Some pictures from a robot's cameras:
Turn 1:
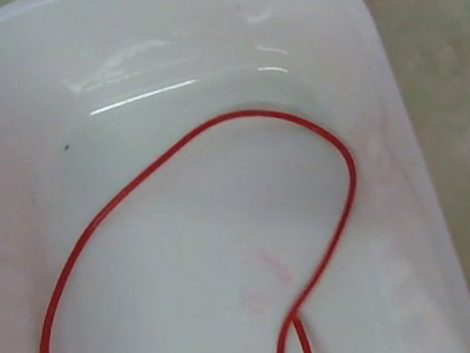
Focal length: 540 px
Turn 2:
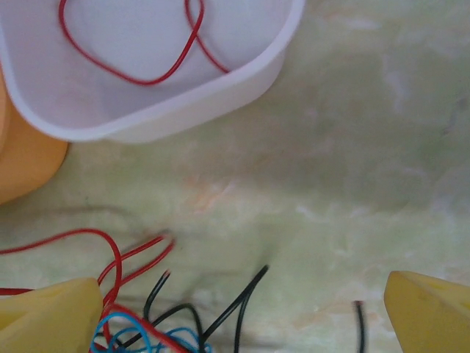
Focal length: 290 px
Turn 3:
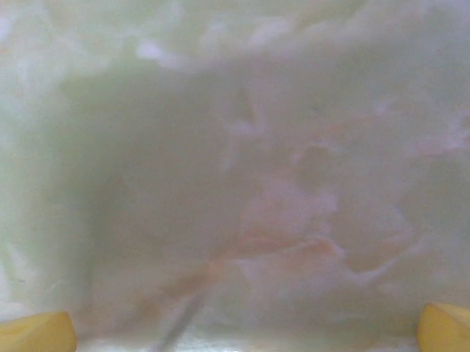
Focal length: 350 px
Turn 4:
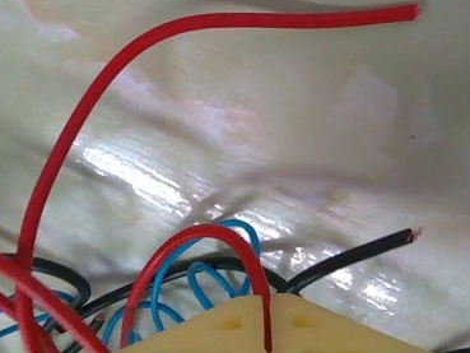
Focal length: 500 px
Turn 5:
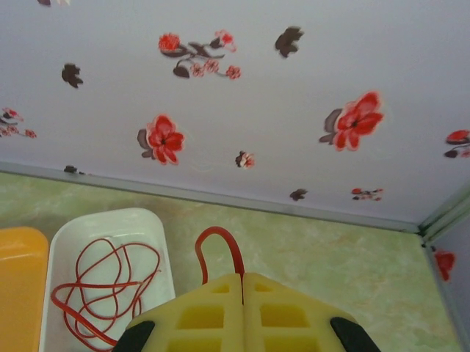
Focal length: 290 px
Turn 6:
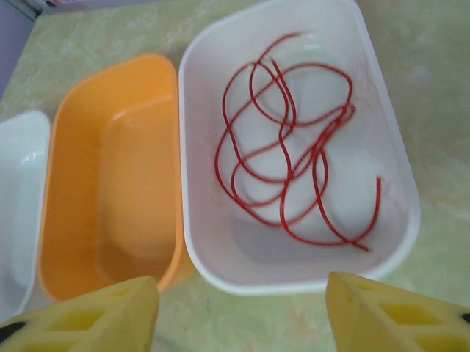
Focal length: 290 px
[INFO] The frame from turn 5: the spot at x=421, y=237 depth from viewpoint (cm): 63
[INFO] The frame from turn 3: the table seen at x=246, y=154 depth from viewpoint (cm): 10
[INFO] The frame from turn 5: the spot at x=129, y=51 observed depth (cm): 41
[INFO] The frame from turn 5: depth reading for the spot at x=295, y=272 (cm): 51
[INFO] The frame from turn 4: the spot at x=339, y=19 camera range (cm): 10
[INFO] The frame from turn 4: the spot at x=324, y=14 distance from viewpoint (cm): 10
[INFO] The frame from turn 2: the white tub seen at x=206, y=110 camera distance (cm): 16
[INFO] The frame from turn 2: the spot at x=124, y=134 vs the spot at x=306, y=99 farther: spot at x=306, y=99
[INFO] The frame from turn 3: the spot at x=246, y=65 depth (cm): 10
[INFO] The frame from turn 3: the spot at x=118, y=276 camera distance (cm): 10
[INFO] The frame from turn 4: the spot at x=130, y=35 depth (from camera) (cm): 12
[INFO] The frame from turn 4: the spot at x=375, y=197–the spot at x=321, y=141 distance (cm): 2
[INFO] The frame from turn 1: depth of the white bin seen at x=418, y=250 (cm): 17
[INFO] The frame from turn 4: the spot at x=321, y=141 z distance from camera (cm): 12
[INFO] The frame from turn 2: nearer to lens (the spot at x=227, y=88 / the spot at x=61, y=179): spot at x=227, y=88
